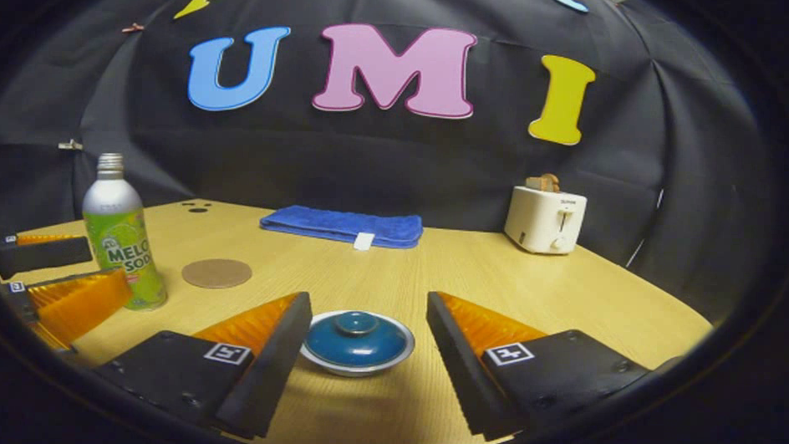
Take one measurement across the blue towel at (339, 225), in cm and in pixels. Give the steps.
True size ≈ 36.4 cm
Opposite edges: (262, 219), (420, 233)
Size in the image = sqrt((420 - 262)^2 + (233 - 219)^2) = 159 px
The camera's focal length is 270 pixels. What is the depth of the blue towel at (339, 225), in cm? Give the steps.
Depth = focal length * true size / size in the image = 270 * 36.4 / 159 = 61.8 cm
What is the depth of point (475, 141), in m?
0.59
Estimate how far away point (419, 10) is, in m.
0.49
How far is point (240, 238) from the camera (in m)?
0.47
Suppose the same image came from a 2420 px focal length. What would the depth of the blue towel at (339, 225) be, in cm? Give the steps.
Depth = focal length * true size / size in the image = 2420 * 36.4 / 159 = 554.0 cm
